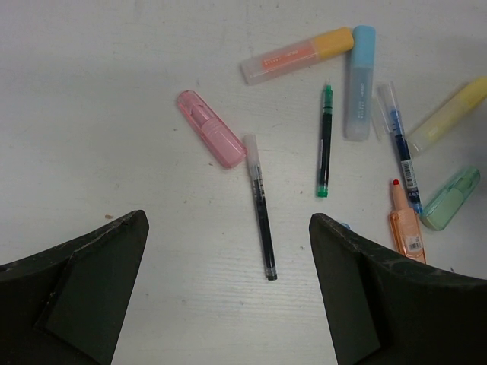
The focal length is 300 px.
1. Hey, how wide's the pink marker at (222, 142) (inches)? Use a full sentence.
To fit around the pink marker at (222, 142), the fingers should spread 1.0 inches.
2. Give me a length estimate for the pink marker at (222, 142). Use inches. Use a full sentence.
The maximum extent of the pink marker at (222, 142) is roughly 3.4 inches.
3. how far is the yellow marker at (472, 94) from the pink marker at (222, 142) in real life
Use inches. Use a full sentence.
As the crow flies, the pink marker at (222, 142) to the yellow marker at (472, 94) is 10.9 inches.
4. If I'm looking through this camera, how far away is the pink marker at (222, 142) (inches)? Use a full sentence.
The pink marker at (222, 142) lies at roughly 11.0 inches from the camera.
5. Distance, the blue marker at (386, 90) to the black pen at (249, 140) (inches)? Use a full sentence.
A string stretched from the blue marker at (386, 90) to the black pen at (249, 140) would measure 6.4 inches.
